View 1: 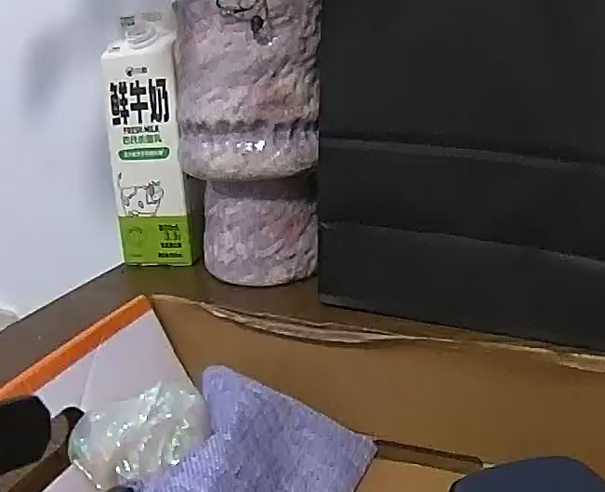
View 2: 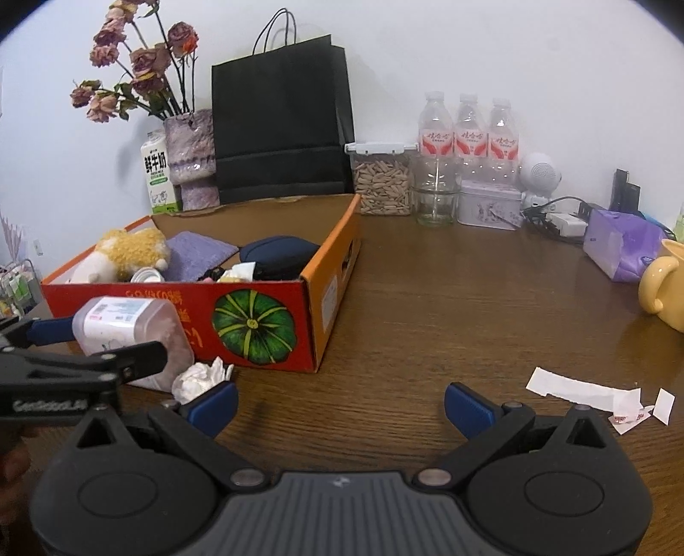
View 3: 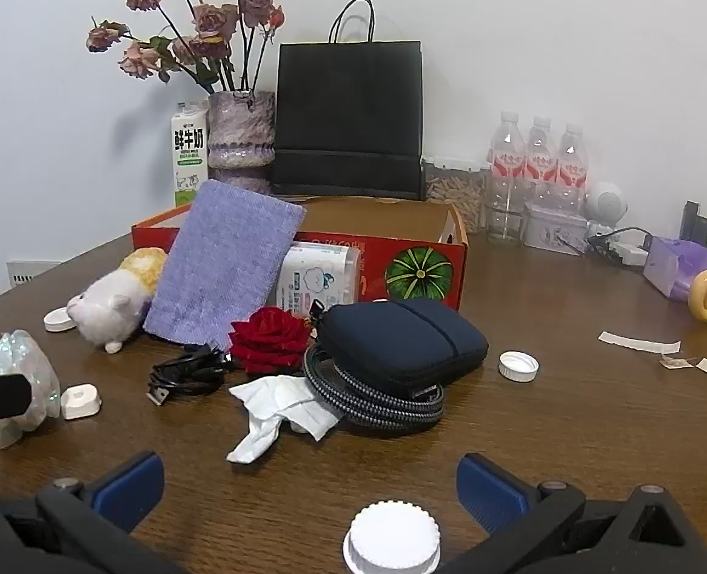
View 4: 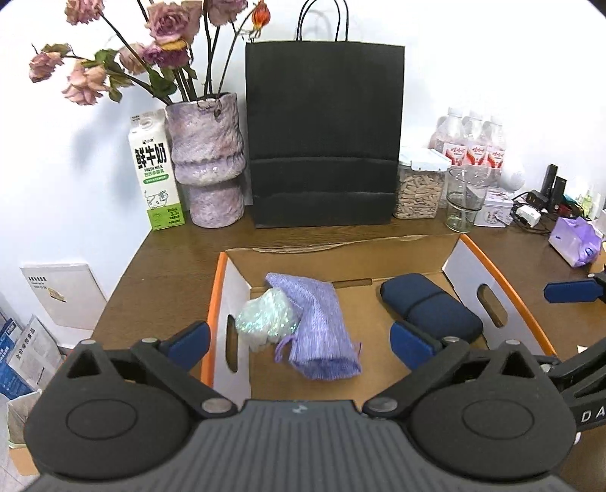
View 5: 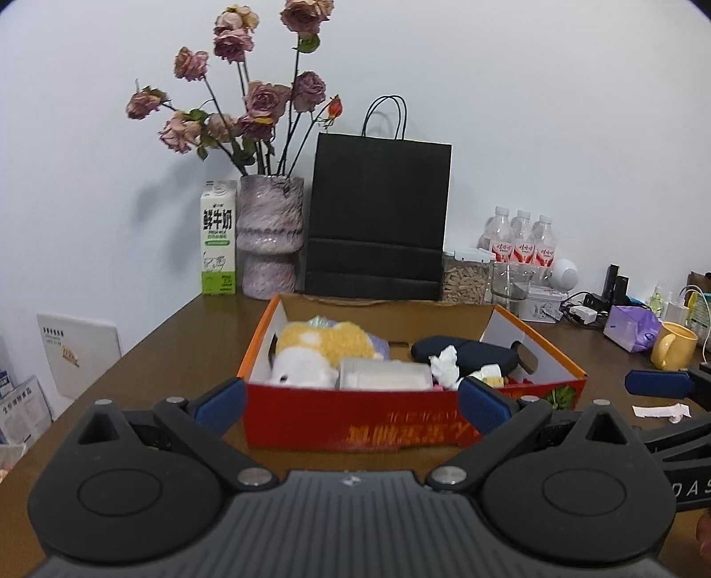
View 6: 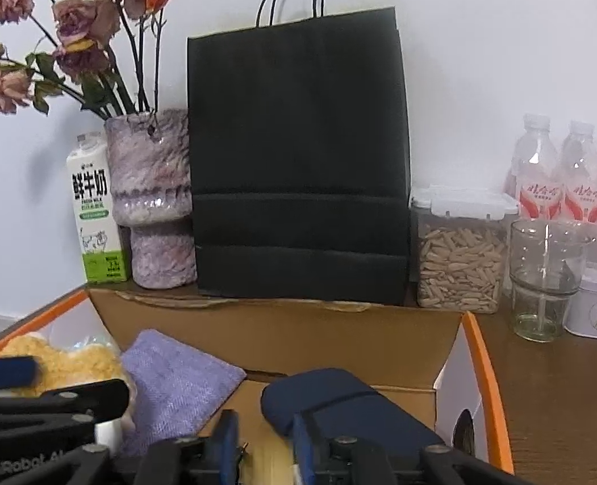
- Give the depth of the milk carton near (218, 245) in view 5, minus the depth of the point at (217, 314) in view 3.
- 0.277 m
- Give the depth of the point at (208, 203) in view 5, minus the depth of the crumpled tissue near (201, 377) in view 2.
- 0.412 m
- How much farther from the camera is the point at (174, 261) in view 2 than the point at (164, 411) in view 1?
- 0.054 m
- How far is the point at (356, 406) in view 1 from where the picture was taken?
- 0.351 m
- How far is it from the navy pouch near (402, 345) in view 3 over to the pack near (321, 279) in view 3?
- 0.127 m
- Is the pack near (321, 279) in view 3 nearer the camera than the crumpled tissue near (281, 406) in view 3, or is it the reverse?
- the crumpled tissue
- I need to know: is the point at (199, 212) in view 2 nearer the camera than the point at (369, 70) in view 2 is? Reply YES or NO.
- YES
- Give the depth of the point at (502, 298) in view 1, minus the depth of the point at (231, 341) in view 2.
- 0.264 m
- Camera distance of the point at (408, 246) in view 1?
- 0.499 m
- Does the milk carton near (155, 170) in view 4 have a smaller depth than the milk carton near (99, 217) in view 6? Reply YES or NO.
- YES
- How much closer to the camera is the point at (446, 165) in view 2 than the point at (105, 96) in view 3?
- 0.459 m
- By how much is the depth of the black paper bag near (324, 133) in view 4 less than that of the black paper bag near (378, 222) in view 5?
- 0.174 m
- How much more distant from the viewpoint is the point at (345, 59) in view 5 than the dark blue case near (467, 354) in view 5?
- 0.216 m
